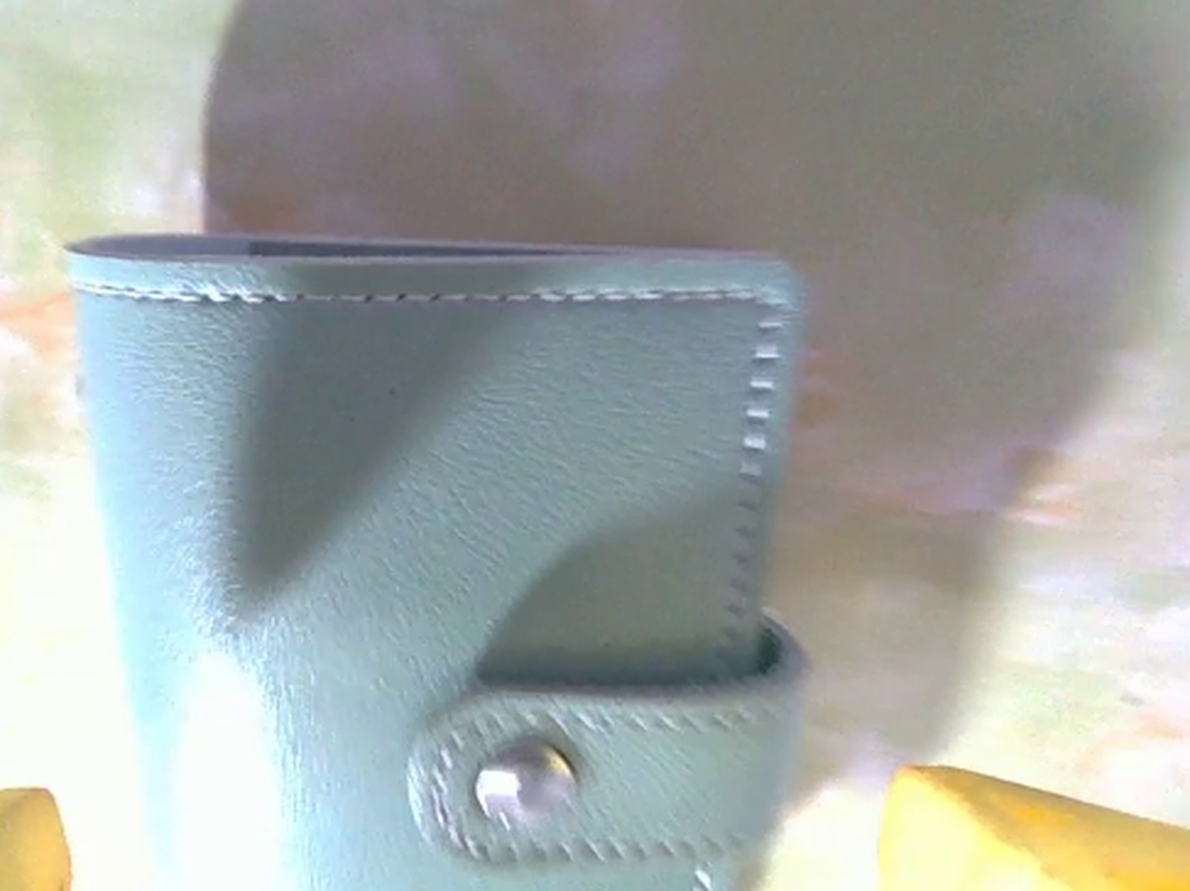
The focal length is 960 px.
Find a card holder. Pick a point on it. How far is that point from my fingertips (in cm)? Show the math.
Where the fingertips would meet: pixel (473, 825), depth ≈ 9.3 cm
Card holder: pixel (439, 498), depth ≈ 9.0 cm
Forward = object depth − fingertip depth = 9.0 − 9.3 = -0.3 cm
Right of the fingertips ≈ -0.3 cm
Down from the fingertips ≈ -3.2 cm
Total distance = √(forward² + right² + down²) = √((-0.3)² + (-0.3)² + (-3.2)²) = 3.2 cm
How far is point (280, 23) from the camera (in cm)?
10.4
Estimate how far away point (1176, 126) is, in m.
0.098
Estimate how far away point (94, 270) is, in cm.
8.9
